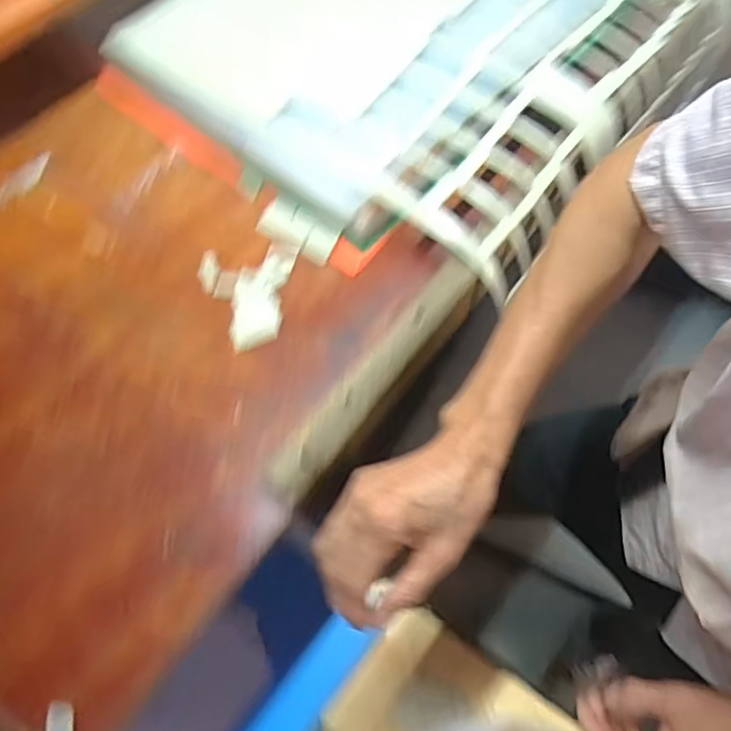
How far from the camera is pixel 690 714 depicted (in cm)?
41.8

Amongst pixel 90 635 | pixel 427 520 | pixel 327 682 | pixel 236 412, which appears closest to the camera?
pixel 427 520

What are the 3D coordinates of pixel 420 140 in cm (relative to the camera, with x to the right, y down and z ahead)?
(5.6, -22.2, 59.2)

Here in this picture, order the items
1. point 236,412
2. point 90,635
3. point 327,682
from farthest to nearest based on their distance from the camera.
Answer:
point 327,682 > point 236,412 > point 90,635

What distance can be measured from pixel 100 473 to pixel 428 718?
378mm

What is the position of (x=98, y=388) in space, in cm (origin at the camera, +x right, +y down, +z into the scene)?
(-21.2, 1.8, 53.4)

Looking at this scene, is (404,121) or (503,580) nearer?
(404,121)

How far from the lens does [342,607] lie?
40.5 centimetres

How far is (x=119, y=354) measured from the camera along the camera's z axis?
551 millimetres

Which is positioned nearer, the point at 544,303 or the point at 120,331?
the point at 544,303

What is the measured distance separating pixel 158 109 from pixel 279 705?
0.620 metres

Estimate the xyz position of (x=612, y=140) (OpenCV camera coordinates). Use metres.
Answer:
(0.268, -0.245, 0.620)

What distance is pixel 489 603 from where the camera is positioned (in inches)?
49.78

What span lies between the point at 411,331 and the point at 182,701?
41.4cm

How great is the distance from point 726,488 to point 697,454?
0.122ft

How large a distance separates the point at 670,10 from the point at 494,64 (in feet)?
0.854

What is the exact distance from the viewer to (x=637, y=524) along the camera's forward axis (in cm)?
62.4

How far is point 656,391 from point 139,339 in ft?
1.600

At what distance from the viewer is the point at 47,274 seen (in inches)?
23.52

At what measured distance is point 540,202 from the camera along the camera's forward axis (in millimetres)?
578

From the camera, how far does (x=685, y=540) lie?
1.223ft

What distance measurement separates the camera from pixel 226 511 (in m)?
0.477

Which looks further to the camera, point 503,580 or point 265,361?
point 503,580
